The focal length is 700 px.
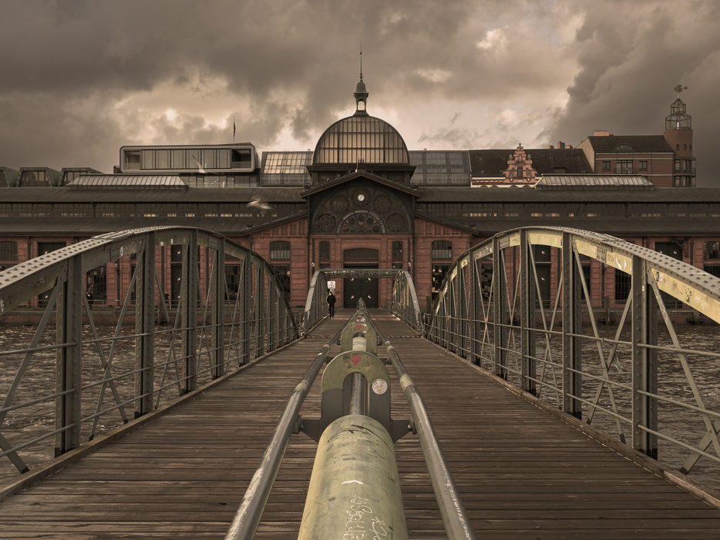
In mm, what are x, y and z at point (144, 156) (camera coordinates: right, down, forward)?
(-23337, -12296, 74831)

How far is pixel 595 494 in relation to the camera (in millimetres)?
5027

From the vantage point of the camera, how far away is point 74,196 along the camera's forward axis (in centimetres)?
4897

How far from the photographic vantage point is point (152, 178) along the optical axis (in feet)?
179

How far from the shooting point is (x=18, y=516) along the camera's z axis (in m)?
4.33

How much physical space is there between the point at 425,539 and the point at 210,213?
46.9 meters

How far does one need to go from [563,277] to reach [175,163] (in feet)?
236

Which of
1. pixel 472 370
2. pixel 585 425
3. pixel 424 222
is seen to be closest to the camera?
pixel 585 425

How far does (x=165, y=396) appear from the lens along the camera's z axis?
20186 mm

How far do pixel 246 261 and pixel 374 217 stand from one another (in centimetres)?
3027

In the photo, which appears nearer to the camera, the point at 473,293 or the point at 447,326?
the point at 473,293

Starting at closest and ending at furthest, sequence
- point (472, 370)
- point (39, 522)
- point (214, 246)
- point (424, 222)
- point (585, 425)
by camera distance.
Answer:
1. point (39, 522)
2. point (585, 425)
3. point (214, 246)
4. point (472, 370)
5. point (424, 222)

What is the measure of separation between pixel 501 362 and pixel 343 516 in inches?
445

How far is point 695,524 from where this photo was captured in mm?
4351

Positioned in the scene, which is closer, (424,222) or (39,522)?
(39,522)

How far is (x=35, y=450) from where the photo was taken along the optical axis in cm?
1344

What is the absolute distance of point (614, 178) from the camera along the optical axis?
55927mm

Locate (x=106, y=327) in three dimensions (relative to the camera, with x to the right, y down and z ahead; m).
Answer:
(-14.74, 3.33, 40.34)

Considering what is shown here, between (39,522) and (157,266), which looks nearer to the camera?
(39,522)

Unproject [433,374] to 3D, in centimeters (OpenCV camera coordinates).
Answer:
(136, 192, 1295)

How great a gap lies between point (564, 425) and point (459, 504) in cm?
636

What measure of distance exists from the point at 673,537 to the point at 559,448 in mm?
2370

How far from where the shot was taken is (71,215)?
48.8m
